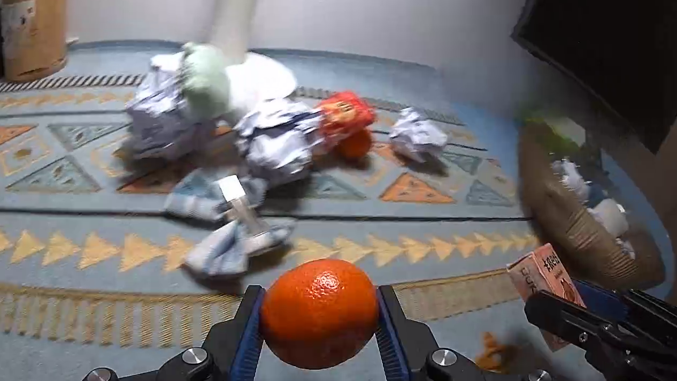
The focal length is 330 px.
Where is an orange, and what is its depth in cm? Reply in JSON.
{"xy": [320, 310], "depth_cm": 9.3}
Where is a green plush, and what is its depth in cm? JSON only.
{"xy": [204, 78], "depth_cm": 18.0}
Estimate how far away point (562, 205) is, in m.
0.234
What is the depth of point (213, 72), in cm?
18.6
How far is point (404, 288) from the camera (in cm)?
20.5
